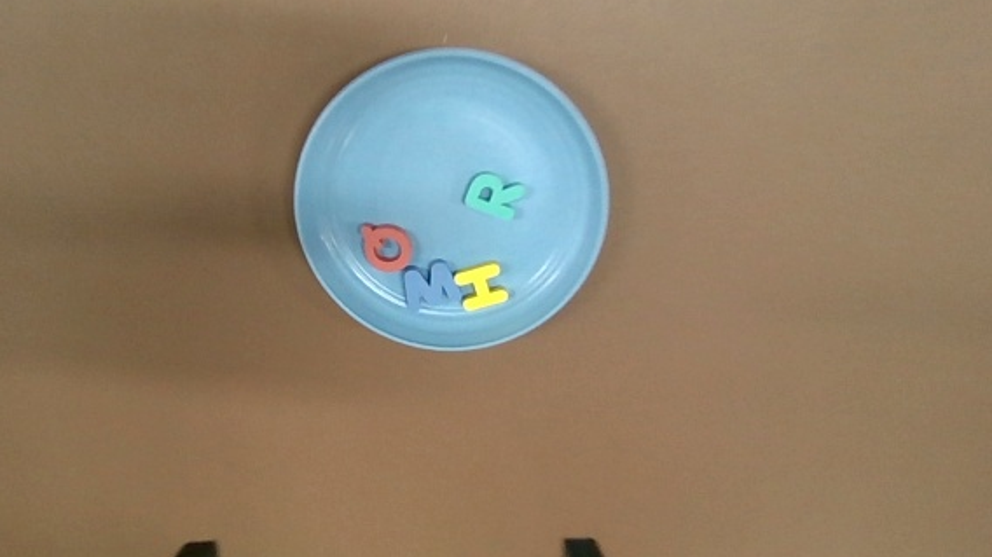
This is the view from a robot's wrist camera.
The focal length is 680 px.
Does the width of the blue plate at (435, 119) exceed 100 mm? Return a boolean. True
